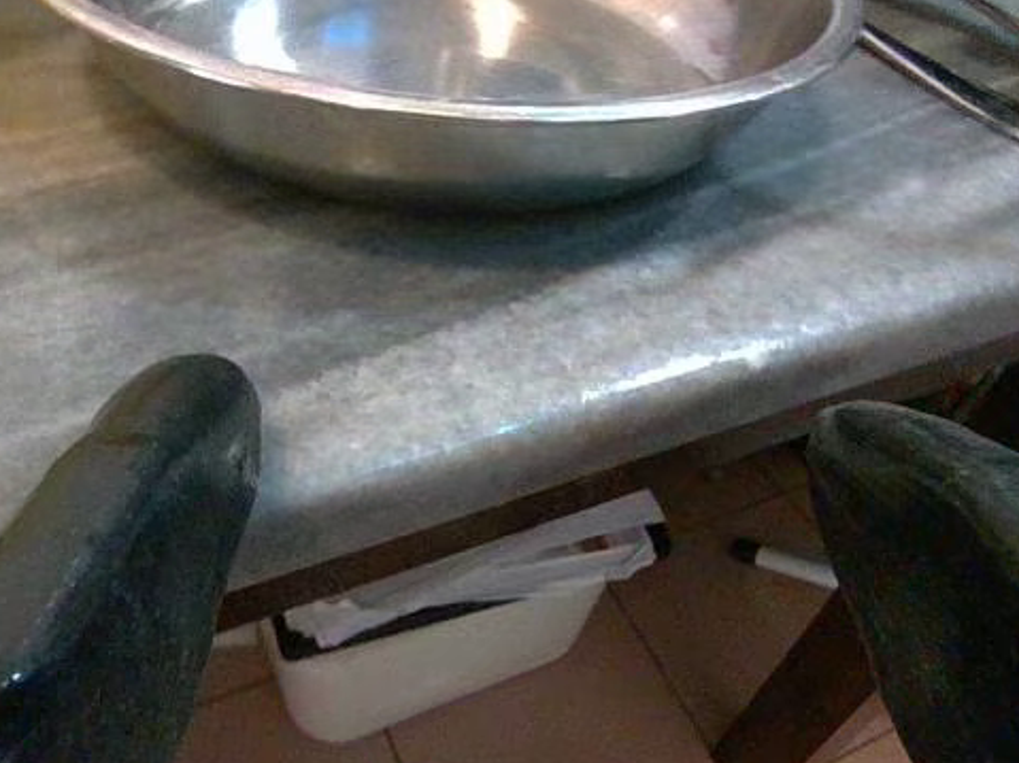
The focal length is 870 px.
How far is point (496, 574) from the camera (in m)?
0.632
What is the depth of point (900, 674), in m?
0.081
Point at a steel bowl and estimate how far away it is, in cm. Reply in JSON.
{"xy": [422, 26], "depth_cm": 20.0}
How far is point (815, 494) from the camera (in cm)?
10.0
